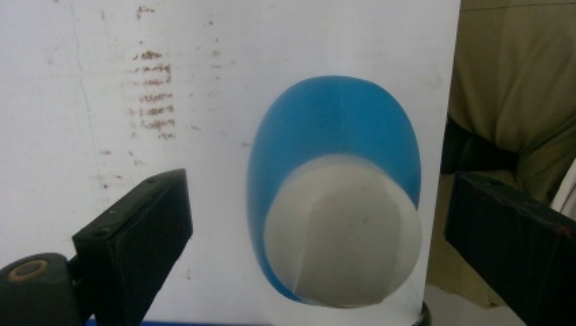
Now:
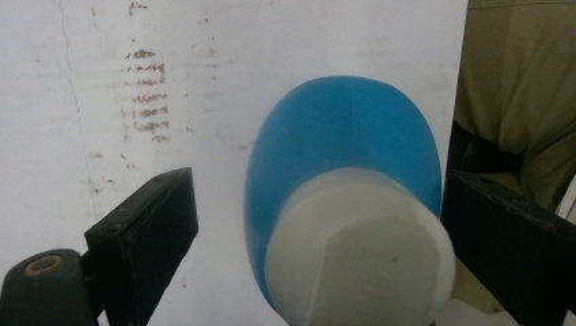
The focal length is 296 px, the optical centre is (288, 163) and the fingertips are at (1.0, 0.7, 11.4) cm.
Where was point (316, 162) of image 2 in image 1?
[307, 153]
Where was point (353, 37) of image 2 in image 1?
[350, 38]
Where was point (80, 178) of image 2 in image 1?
[90, 174]
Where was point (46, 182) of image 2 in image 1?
[58, 178]
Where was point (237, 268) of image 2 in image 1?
[239, 260]
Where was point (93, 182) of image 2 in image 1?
[102, 178]
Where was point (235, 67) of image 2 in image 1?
[238, 67]
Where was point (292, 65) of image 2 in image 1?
[292, 66]
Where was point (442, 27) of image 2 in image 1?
[435, 29]
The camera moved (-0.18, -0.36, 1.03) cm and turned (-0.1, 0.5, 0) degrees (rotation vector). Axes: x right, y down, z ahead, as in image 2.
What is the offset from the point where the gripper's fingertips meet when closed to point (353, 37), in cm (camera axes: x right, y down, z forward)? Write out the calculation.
Same point in image 1: (350, 38)
Lens distortion: small
Without the rotation = (350, 38) rotated by (0.1, -0.5, 0) degrees = (347, 38)
Disparity in x = 347 - 353 = -6 px, too small to triangulate
Estimated depth ≈ 21.9 cm
Right of the camera = (x - centre x) × depth / focal length = (353 - 288) × 21.9 / 296 = 4.8 cm
Down from the camera = (y - centre y) × depth / focal length = (37 - 163) × 21.9 / 296 = -9.3 cm
Offset = (right, down, depth) - fingertips = (4.8, -9.3, 21.9) - (1.0, 0.7, 11.4) = (3.8, -10.0, 10.5) cm
Is that point where the fingertips would close? no
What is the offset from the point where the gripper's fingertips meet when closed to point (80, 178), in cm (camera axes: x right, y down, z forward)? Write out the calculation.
Same point in image 1: (90, 174)
Lens distortion: small
Without the rotation = (90, 174) rotated by (0.1, -0.5, 0) degrees = (86, 174)
Disparity in x = 86 - 80 = 6 px, too small to triangulate
Estimated depth ≈ 25.4 cm
Right of the camera ≈ -18.0 cm
Down from the camera ≈ 1.3 cm
Offset = (right, down, depth) - fingertips = (-18.0, 1.3, 25.4) - (1.0, 0.7, 11.4) = (-19.0, 0.6, 14.0) cm
Is that point where the fingertips would close? no
